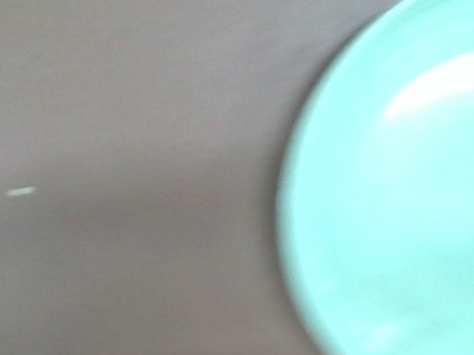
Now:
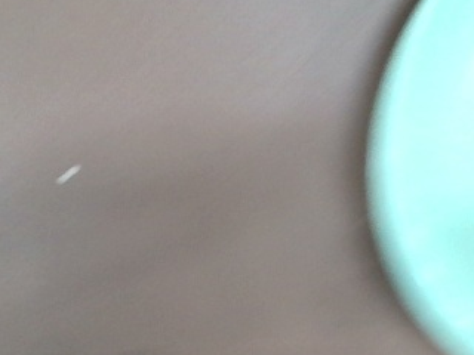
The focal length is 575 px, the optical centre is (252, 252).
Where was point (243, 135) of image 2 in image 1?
[178, 169]
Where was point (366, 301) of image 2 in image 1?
[277, 319]
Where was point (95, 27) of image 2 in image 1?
[56, 67]
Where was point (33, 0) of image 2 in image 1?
[4, 40]
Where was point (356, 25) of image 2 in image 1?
[278, 85]
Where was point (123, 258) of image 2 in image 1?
[66, 267]
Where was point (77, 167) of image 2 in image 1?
[31, 185]
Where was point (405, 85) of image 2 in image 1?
[311, 138]
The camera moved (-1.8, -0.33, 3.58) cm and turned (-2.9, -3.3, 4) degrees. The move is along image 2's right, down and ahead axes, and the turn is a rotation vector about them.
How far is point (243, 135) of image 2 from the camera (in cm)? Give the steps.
In image 1: (178, 169)
Lens distortion: small
With the camera's turn undone = (178, 169) rotated by (2.9, 3.3, -4) degrees = (204, 144)
Parallax in x = 204 - 243 = -39 px
Pixels from centre = 204 - 252 = -48 px
Depth = (focal length · move right - pixels from centre · move ahead) / parallax = (575 · (-1.8) - (-48) · 3.58) / (-39) = (-1035 - (-171.84)) / (-39) = -863.16 / (-39) = 22.1 cm
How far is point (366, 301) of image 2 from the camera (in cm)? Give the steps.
In image 1: (277, 319)
Lens distortion: small
With the camera's turn undone = (277, 319) rotated by (2.9, 3.3, -4) degrees = (314, 287)
Parallax in x = 314 - 366 = -52 px
Pixels from centre = 314 - 252 = 62 px
Depth = (focal length · move right - pixels from centre · move ahead) / parallax = (575 · (-1.8) - 62 · 3.58) / (-52) = (-1035 - 221.96) / (-52) = -1256.96 / (-52) = 24.2 cm
